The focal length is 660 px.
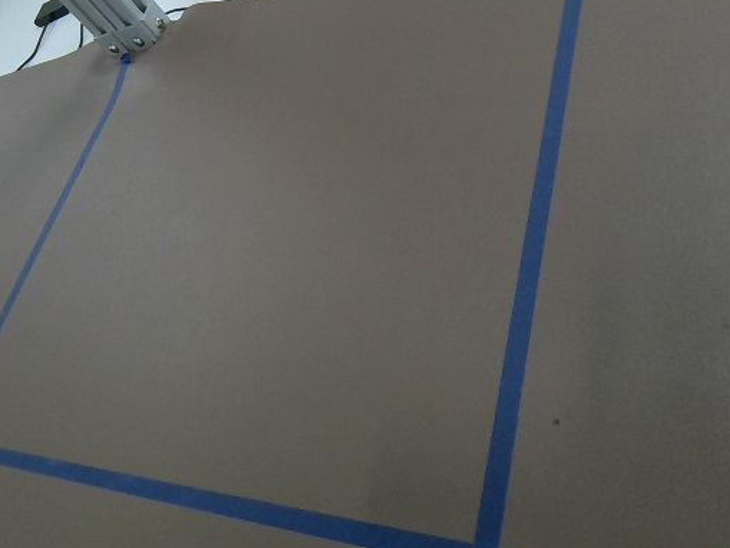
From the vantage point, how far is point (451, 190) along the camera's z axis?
35.5cm

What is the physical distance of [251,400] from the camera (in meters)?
0.343

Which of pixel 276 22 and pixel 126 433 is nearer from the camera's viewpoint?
pixel 126 433

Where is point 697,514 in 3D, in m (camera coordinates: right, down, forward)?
(0.115, 0.083, 0.231)

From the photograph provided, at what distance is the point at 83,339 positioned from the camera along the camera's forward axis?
1.419 ft

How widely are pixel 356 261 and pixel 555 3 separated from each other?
0.633ft

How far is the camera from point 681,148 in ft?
1.002

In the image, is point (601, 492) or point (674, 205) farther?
point (674, 205)

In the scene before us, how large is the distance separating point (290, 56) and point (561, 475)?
358mm

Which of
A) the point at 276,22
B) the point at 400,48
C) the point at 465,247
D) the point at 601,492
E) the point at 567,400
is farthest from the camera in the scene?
the point at 276,22

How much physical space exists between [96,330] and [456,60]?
28.7cm

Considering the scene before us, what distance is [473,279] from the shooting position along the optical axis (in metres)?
0.321

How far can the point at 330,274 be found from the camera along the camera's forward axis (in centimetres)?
36.3

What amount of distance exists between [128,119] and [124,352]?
23.5 centimetres

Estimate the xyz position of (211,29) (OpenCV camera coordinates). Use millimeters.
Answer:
(-132, -210, 565)

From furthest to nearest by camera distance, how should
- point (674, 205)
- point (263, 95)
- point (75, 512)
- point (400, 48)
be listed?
point (263, 95)
point (400, 48)
point (75, 512)
point (674, 205)

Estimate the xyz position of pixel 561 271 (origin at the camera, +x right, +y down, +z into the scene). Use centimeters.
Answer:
(8.9, -0.1, 30.2)

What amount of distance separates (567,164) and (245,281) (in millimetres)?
190

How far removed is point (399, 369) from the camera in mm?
314

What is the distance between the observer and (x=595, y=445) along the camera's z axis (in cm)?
25.8

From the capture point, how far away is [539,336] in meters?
0.291

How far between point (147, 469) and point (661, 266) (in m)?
0.274

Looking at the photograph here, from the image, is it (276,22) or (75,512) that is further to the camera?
(276,22)
